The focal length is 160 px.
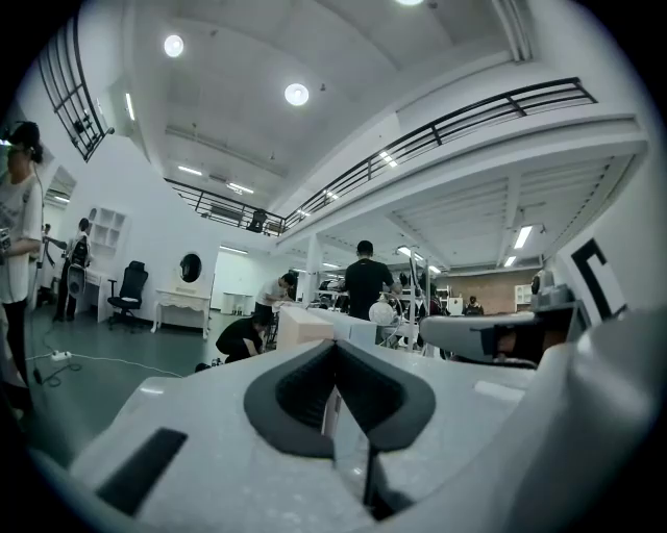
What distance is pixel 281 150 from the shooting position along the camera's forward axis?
16.392 feet

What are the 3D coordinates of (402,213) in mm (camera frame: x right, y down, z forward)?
(1258, -855, 2657)

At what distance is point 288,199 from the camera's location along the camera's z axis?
21.697 feet

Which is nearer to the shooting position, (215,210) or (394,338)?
(394,338)

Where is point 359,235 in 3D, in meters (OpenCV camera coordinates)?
(0.633, -0.623, 3.820)

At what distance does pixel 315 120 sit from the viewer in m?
3.788

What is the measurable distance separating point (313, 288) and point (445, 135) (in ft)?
11.024

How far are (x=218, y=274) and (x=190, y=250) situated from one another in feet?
8.245

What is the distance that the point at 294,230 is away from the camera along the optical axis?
403.8cm

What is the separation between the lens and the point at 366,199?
2311mm

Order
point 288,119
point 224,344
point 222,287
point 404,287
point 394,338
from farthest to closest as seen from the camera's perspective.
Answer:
point 222,287, point 288,119, point 404,287, point 394,338, point 224,344

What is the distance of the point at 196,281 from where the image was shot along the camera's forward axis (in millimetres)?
2461

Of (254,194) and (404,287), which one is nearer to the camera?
(404,287)

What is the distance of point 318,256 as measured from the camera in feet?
10.698

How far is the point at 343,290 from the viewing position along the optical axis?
8.011ft

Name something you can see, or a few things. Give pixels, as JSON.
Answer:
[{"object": "pink box", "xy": [302, 327]}]

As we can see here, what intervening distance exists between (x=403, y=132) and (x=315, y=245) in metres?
2.840

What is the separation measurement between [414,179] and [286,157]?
5518 mm
